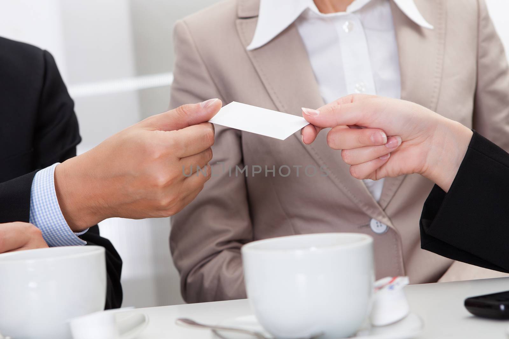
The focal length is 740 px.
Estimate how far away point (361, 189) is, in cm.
79.9
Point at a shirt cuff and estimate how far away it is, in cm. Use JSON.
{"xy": [50, 211], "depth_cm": 65.1}
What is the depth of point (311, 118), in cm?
63.9
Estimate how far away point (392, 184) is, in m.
0.812
